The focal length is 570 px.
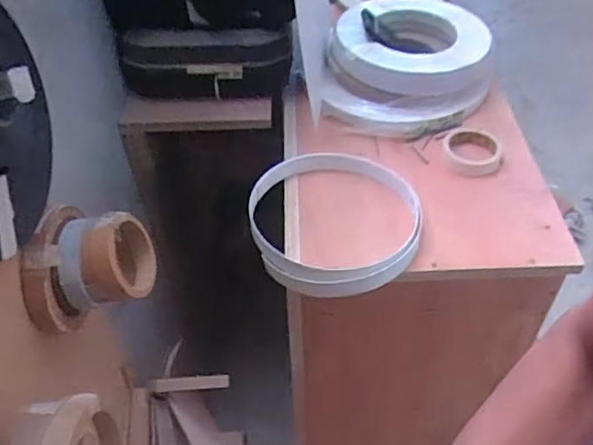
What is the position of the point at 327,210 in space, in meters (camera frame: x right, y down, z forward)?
(0.046, -0.017, 0.834)

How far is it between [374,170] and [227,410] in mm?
880

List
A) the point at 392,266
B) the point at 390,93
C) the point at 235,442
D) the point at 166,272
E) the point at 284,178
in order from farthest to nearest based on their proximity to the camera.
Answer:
the point at 235,442
the point at 166,272
the point at 390,93
the point at 284,178
the point at 392,266

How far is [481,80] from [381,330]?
0.491 metres

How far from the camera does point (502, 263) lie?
768 mm

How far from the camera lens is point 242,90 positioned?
3.362 feet

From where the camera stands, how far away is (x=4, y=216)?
52.2cm

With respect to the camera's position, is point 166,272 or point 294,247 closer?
point 294,247

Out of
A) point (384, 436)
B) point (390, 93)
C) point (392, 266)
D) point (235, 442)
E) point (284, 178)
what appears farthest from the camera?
point (235, 442)

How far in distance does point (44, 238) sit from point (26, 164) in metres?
0.091

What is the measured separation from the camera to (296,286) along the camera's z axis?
0.755m

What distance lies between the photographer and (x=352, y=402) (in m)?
1.030

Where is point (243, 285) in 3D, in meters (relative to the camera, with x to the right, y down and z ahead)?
(-0.127, 0.151, 1.393)

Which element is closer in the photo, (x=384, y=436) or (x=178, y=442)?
(x=178, y=442)

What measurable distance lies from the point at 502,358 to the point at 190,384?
1.676 feet

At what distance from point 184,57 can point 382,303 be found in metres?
0.528

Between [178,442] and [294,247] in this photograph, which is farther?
[178,442]

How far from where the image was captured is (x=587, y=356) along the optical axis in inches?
17.41

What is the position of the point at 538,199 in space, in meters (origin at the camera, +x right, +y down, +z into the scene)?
(0.371, -0.035, 0.857)

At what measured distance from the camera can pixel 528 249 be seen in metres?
0.794

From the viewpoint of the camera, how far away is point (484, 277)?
0.769 meters

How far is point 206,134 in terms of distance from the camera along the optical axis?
3.281 ft

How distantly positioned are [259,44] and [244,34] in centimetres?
3.2
